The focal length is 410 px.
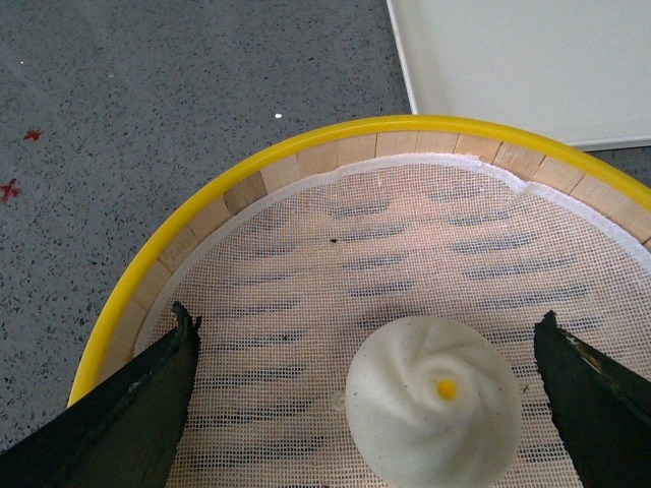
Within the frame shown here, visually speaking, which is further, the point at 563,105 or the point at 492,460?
the point at 563,105

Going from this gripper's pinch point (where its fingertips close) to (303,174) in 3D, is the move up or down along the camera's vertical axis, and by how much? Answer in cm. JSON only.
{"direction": "up", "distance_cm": 5.4}

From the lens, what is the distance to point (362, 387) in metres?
0.127

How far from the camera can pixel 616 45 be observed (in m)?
0.280

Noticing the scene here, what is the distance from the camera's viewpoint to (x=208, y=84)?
0.275 meters

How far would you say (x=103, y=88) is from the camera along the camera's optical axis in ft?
0.923

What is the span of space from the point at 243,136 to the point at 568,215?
180 millimetres

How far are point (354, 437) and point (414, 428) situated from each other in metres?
0.022

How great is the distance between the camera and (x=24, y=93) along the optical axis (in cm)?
28.6

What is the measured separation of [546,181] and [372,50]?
0.565 ft

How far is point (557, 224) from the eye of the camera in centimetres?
16.9

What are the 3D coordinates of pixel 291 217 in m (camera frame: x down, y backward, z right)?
(-0.015, -0.180, -0.015)

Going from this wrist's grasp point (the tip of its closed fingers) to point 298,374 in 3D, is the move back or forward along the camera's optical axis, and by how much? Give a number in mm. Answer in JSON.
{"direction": "forward", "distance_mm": 53}

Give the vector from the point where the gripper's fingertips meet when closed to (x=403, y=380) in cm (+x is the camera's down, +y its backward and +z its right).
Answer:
(1.8, -2.0, 1.5)

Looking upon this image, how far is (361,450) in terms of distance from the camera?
0.125 metres

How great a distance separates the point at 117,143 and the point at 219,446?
201 millimetres

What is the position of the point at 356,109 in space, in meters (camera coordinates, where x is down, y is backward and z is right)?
(-0.089, -0.255, 0.020)

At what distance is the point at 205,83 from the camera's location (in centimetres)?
27.6

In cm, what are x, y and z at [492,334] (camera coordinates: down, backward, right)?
(3.3, -15.8, 6.6)

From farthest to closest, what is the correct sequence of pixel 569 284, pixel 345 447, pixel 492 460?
pixel 569 284 → pixel 345 447 → pixel 492 460

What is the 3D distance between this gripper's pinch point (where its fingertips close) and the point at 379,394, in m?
0.031

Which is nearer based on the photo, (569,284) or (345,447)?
(345,447)

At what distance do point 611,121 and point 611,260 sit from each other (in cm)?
13.5

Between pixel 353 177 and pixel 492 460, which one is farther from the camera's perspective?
pixel 353 177

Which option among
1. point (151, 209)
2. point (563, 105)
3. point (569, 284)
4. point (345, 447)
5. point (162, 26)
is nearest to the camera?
point (345, 447)

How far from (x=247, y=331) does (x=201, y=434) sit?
0.131 feet

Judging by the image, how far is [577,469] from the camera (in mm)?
86
